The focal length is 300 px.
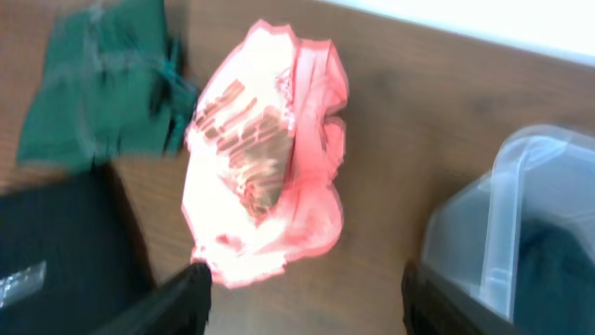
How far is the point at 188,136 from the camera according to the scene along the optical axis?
0.275 m

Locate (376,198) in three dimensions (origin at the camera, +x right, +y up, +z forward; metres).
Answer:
(0.074, -0.030, 0.292)

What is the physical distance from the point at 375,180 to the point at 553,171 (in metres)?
0.142

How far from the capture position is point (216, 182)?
0.243m

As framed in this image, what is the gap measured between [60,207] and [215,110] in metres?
0.146

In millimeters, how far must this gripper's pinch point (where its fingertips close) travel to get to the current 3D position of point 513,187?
136

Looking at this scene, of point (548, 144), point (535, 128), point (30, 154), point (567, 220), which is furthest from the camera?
point (535, 128)

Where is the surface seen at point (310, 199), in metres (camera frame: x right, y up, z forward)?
(0.008, -0.026, 0.245)

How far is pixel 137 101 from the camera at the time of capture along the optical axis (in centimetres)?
25.3

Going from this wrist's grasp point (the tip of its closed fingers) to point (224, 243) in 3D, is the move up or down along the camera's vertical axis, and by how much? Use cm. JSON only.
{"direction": "down", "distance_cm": 2.6}

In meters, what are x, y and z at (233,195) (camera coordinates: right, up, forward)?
(-0.051, -0.022, 0.235)

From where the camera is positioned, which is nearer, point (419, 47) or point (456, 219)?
point (456, 219)

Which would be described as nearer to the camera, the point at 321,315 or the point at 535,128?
the point at 321,315

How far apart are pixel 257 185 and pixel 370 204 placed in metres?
0.117

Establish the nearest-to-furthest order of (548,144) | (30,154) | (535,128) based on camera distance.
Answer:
(548,144) → (30,154) → (535,128)

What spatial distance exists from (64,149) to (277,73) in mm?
197

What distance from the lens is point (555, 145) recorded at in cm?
16.7

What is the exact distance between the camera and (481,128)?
32.2cm

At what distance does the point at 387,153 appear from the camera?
30.8cm

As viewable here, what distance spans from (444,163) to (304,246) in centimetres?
17.1

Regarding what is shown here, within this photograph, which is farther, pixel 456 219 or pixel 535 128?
pixel 535 128

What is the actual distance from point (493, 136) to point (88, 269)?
394 millimetres

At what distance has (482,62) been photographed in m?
0.351

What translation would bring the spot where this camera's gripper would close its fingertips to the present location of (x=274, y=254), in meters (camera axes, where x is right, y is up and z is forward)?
(-0.020, -0.037, 0.151)

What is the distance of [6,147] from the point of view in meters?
0.291

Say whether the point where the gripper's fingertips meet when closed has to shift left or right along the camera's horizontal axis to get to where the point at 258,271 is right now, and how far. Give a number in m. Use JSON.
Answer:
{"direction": "left", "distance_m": 0.033}

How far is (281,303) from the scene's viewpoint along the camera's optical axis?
10.16 inches
